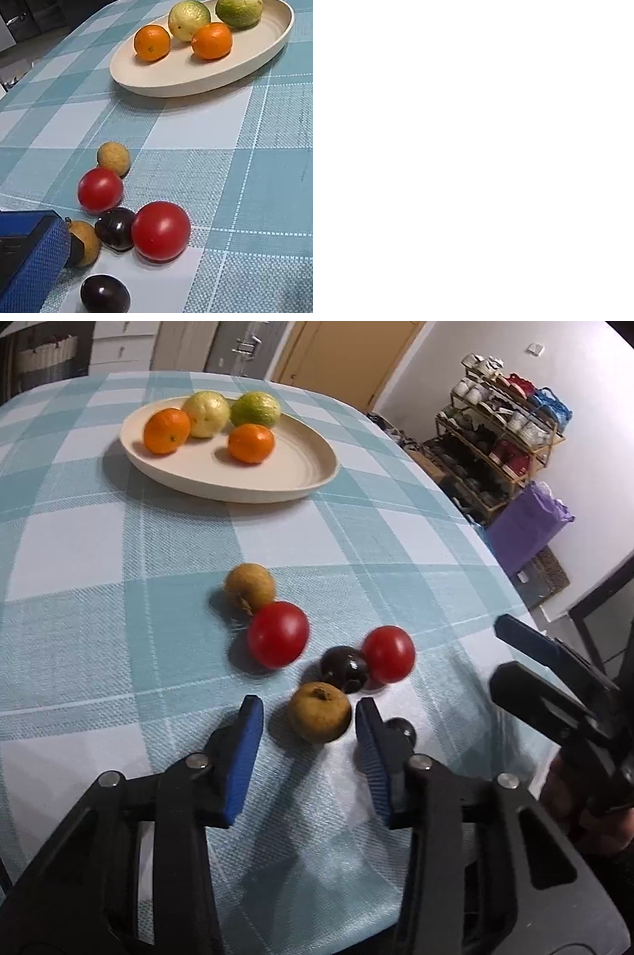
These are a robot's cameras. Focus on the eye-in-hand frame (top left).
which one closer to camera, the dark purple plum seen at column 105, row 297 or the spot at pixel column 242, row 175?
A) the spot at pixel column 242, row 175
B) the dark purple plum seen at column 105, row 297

B)

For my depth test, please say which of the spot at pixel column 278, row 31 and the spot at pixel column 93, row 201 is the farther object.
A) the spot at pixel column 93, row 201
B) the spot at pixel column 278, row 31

B)

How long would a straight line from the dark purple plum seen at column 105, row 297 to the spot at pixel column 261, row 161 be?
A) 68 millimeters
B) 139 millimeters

B)

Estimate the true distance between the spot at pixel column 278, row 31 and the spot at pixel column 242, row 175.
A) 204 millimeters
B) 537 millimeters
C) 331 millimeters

A)

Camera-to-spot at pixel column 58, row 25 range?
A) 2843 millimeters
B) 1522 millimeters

A)

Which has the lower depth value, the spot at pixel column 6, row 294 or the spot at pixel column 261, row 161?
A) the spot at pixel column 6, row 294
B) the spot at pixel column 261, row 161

A)

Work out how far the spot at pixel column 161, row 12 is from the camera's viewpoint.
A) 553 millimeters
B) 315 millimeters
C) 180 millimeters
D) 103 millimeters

A)

